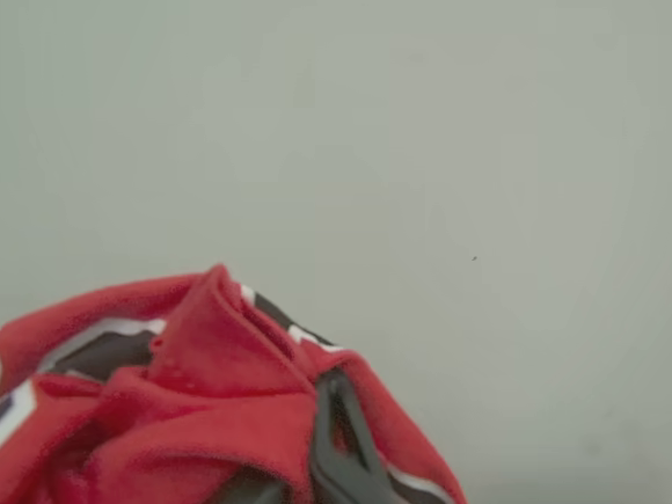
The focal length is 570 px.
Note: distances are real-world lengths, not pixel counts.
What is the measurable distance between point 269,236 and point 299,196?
4.7 centimetres

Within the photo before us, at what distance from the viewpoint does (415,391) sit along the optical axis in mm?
639

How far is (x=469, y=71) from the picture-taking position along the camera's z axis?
22.57 inches

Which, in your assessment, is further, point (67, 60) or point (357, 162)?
point (357, 162)

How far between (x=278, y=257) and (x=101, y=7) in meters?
0.248

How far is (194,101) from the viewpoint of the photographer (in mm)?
495

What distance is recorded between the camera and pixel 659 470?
85.0 centimetres

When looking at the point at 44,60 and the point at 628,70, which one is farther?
the point at 628,70

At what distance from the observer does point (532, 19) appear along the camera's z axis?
582 mm

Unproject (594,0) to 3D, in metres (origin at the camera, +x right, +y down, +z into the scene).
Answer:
(0.251, -0.243, 0.600)

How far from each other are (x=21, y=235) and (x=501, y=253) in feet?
1.556

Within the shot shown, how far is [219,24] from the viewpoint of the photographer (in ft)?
1.608

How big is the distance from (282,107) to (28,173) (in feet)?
0.719

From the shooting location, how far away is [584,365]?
72.1 centimetres

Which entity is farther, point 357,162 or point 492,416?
point 492,416

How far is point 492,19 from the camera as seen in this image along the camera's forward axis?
1.868ft

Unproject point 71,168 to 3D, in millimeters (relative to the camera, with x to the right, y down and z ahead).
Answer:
(-219, -68, 471)
